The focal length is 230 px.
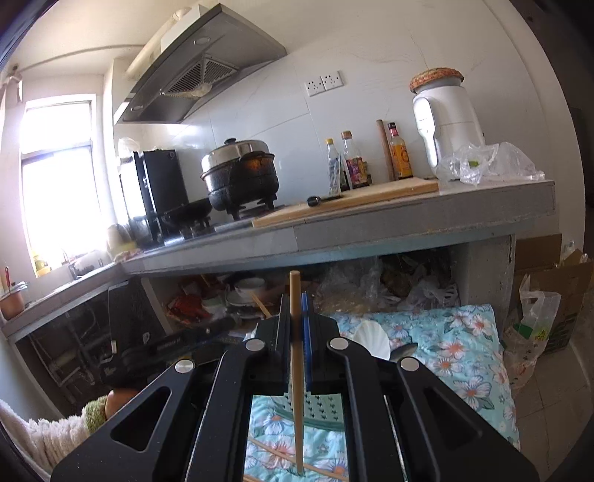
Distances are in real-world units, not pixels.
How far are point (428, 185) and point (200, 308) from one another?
1.134m

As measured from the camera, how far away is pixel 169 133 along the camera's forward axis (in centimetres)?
132.1

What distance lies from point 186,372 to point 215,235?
61.2 cm

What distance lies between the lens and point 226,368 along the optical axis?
64mm

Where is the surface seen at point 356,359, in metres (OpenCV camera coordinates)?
(0.021, 0.039, 0.068)

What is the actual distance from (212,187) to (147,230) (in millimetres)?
759

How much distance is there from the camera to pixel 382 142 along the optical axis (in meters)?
0.814

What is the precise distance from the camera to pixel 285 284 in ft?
3.250

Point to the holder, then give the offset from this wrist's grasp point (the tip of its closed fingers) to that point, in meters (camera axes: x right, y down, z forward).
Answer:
(316,408), offset (0.030, 0.196, 0.134)

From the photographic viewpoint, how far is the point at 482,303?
15.48 inches

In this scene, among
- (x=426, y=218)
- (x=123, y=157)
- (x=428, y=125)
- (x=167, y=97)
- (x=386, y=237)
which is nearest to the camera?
(x=426, y=218)

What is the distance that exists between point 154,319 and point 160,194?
0.772 meters

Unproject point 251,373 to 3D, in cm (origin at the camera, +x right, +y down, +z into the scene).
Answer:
(-1.5, 4.4, 6.9)

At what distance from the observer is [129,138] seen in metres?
1.218

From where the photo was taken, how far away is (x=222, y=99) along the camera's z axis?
42.32 inches

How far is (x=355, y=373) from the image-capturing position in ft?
0.204

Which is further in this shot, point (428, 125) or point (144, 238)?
point (144, 238)

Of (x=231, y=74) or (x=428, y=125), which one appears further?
(x=231, y=74)
